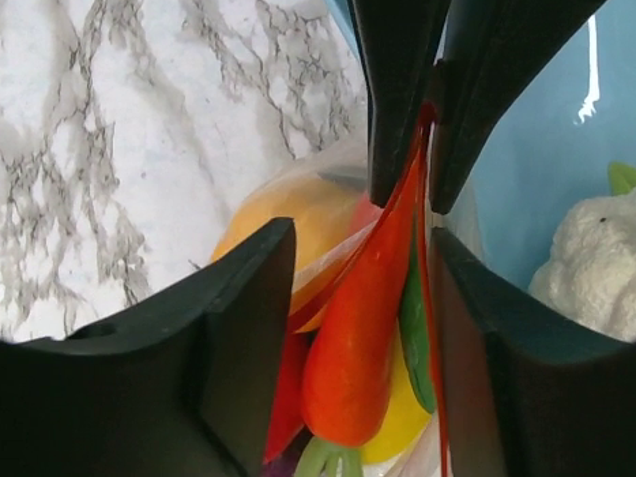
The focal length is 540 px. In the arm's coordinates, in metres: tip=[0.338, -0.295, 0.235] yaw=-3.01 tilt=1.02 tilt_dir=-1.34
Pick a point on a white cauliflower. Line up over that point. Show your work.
White cauliflower: at (612, 275)
Where the gripper would land: (423, 246)
Gap right in the image ≈ 0.094 m
Gap up in the image ≈ -0.014 m
Image right, in the arm's axes = (cos(yaw), sin(yaw)) = (cos(-3.01), sin(-3.01)) = (-0.991, -0.131)
Image up, in the arm's axes = (-sin(yaw), cos(yaw)) = (0.131, -0.991)
Move = gap right * image right + gap up * image up = 0.094 * (-0.991, -0.131) + (-0.014) * (0.131, -0.991) = (-0.095, 0.002) m
Goal = tip + move = (0.338, -0.295) + (-0.095, 0.002) = (0.243, -0.293) m
Distance to move = sqrt((-0.095)^2 + 0.002^2) = 0.095 m
Lined up to begin with (within 0.02 m)? 0.095 >= 0.02, so no
